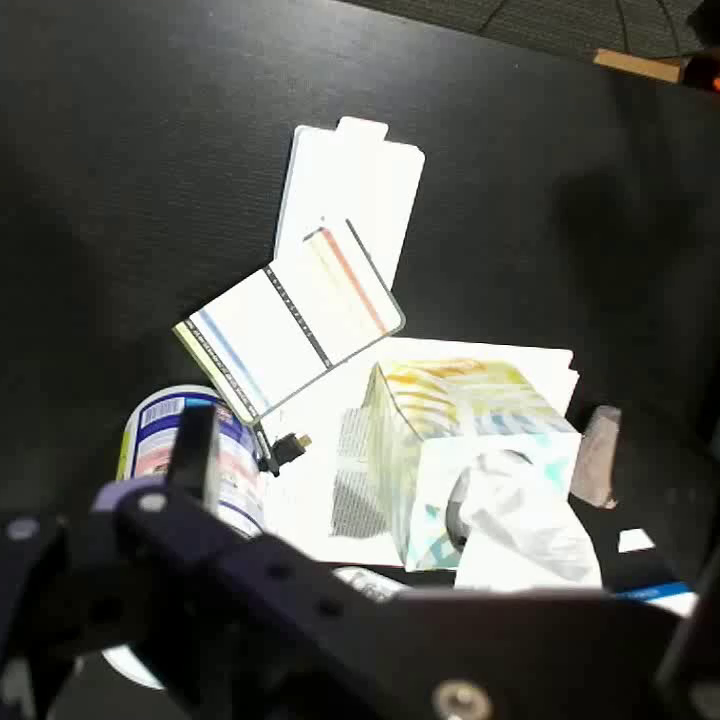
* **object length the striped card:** 149 millimeters
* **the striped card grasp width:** 96 millimeters
